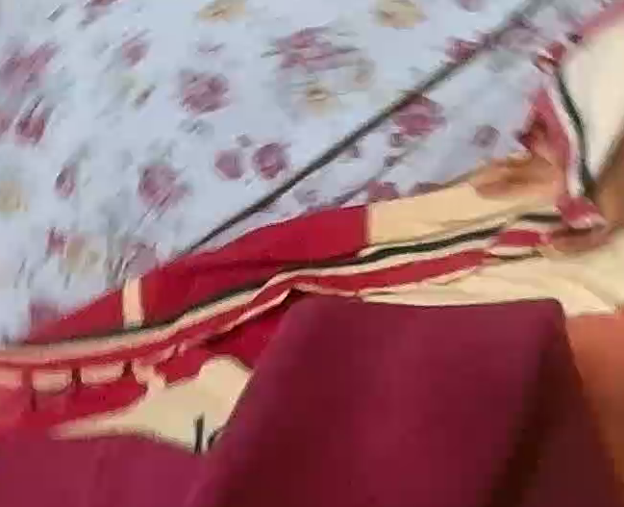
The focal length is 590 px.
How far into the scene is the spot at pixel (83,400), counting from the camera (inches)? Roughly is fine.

13

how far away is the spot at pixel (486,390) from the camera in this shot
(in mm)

176

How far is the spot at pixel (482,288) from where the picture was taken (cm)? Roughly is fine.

28

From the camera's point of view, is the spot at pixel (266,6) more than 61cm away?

No.

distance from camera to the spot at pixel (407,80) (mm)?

321

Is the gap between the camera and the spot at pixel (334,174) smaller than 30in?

Yes.

